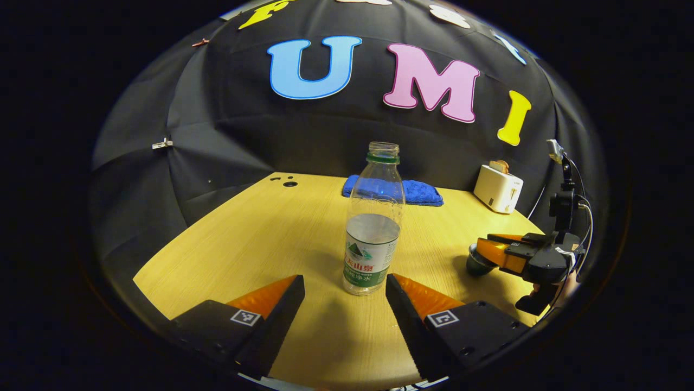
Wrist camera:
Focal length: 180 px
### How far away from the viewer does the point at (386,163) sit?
~5.7 inches

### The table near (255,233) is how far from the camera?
~13.1 inches

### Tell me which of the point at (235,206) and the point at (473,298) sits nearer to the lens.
the point at (473,298)

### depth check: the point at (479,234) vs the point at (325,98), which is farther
the point at (325,98)

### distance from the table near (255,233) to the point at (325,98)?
~19.4 inches

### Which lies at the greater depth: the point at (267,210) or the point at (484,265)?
the point at (267,210)

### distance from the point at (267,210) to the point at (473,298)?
~20.2 inches

